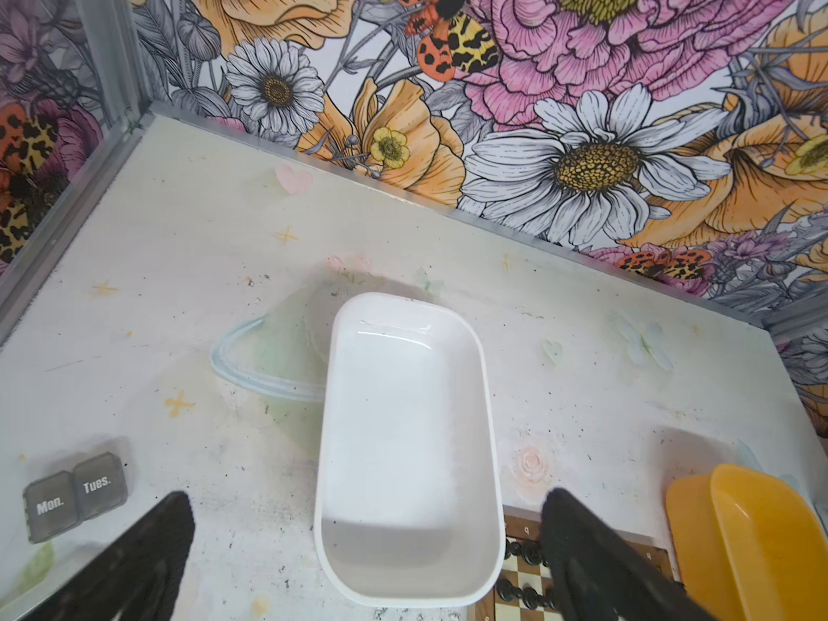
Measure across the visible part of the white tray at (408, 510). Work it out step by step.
Actual size ≈ 16.5 cm
Edge pixels: (321, 448), (495, 452)
Size in the image = √((495 − 321)² + (452 − 448)²) = 174 px
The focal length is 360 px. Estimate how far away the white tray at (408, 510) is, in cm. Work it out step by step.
Depth = focal length × actual size ÷ size in the image = 360 × 16.5 ÷ 174 = 34.1 cm
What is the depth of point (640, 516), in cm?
42.6
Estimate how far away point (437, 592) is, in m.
0.278
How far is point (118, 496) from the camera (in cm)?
27.6
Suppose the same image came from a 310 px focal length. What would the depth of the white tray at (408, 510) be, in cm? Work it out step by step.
Depth = focal length × actual size ÷ size in the image = 310 × 16.5 ÷ 174 = 29.4 cm
